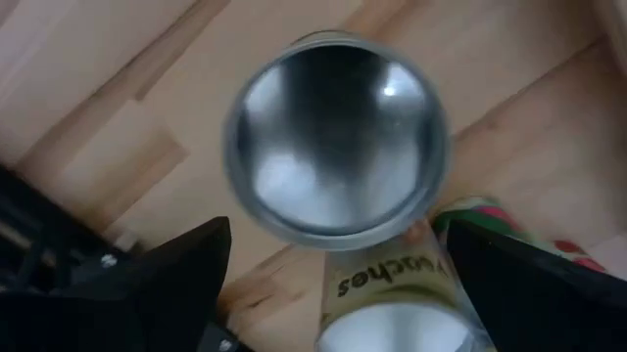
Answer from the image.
tool tip to the labelled can at pixel (393, 292): 1.4 inches.
